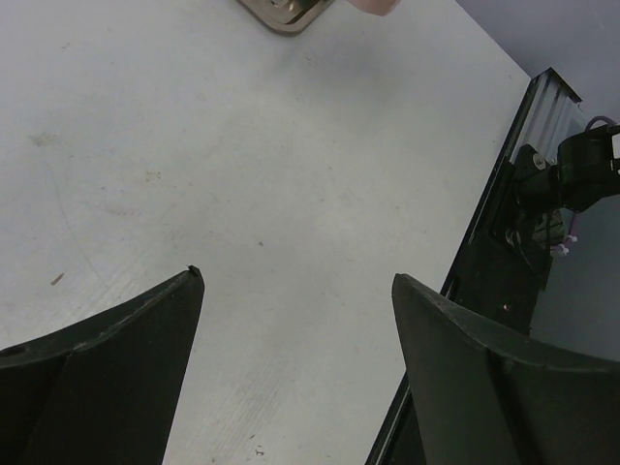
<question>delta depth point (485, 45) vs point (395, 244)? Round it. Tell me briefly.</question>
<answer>Just about 18 cm.</answer>
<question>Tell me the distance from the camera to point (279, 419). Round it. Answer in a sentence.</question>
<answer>I'd say 37 cm.</answer>
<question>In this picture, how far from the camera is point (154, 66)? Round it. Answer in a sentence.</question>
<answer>That's 40 cm.</answer>
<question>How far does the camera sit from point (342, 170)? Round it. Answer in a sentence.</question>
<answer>I'd estimate 47 cm.</answer>
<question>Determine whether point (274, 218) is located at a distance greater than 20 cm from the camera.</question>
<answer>yep</answer>
